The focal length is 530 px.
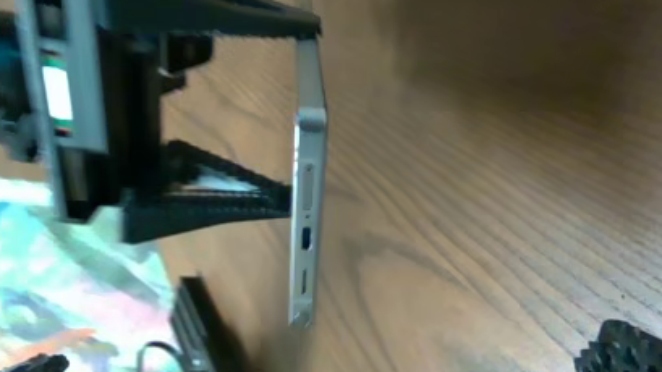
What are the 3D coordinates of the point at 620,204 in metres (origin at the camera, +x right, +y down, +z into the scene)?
(0.113, 0.007, 0.209)

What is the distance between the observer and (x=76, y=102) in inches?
7.18

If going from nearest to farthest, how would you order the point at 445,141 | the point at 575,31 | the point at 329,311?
the point at 575,31
the point at 445,141
the point at 329,311

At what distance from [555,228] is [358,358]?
0.16 meters

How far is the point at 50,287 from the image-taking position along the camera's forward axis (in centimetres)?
90.5

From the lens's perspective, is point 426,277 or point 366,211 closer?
point 426,277

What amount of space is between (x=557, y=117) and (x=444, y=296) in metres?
0.11

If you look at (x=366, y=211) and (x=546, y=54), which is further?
(x=366, y=211)

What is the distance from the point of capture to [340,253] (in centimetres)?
36.2

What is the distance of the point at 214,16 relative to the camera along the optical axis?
0.18 m

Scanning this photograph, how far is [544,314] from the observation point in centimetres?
23.1

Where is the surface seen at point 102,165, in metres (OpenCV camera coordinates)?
(-0.094, -0.008, 0.211)

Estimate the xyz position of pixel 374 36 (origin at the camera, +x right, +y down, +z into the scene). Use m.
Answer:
(0.029, -0.100, 0.355)

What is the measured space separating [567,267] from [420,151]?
0.11 meters

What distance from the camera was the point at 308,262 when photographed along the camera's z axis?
0.17 meters

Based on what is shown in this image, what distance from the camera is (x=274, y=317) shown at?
16.90 inches

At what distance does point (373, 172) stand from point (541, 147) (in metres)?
0.12

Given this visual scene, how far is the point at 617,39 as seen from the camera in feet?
0.71

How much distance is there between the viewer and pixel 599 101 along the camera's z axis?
221mm

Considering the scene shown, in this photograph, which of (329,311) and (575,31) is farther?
(329,311)

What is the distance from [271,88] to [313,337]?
226mm

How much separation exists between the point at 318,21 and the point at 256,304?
0.32 metres

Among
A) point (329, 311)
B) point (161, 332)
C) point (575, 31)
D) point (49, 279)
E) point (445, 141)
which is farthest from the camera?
point (161, 332)
